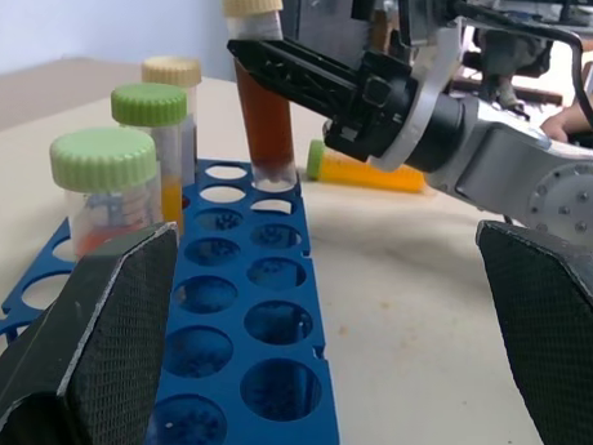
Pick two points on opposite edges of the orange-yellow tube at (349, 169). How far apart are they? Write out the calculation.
True size ~ 10.0 cm
Edge pixels: (309, 157), (421, 192)
Apparent size = sqrt((421 - 309)**2 + (192 - 157)**2) = 117 px
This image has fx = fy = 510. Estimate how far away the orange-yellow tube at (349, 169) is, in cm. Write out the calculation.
Distance = focal length * true size / apparent size = 510 * 10.0 / 117 = 43.6 cm
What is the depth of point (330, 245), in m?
0.347
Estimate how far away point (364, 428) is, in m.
0.214
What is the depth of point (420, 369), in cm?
24.7
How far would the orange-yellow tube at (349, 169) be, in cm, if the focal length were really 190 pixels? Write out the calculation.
Distance = focal length * true size / apparent size = 190 * 10.0 / 117 = 16.2 cm
